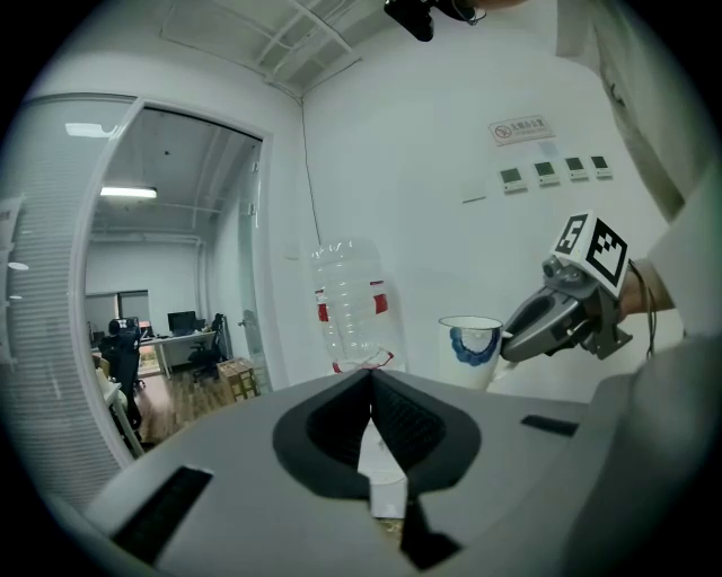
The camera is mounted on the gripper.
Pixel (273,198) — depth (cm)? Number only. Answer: 94.1
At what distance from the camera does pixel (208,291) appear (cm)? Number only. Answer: 311.8
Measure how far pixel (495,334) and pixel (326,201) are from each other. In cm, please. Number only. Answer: 100.5
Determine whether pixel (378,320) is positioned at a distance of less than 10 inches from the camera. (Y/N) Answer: N.
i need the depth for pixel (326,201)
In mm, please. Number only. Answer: 913
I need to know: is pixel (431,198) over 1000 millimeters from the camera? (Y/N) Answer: N.
